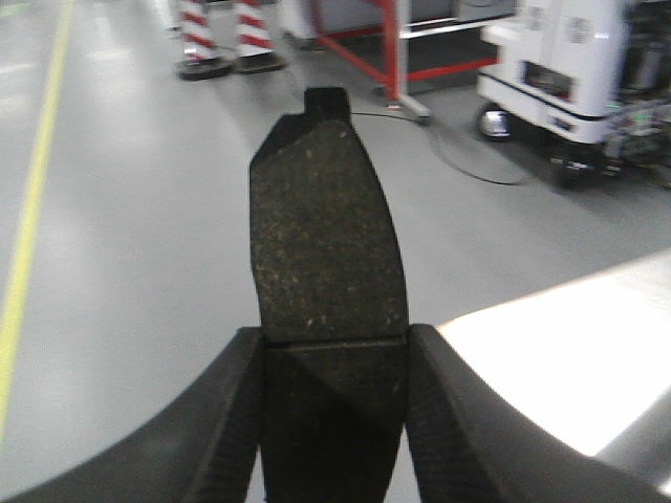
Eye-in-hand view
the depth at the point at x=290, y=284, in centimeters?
About 11.8 centimeters.
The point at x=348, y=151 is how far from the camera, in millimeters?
Somewhere near 116 millimeters.
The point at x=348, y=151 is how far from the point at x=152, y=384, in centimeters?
It's about 146.3 centimeters.
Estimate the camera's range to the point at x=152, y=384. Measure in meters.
Roughly 1.423 meters.
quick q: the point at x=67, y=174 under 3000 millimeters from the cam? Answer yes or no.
Yes
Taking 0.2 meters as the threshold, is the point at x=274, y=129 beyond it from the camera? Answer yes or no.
No
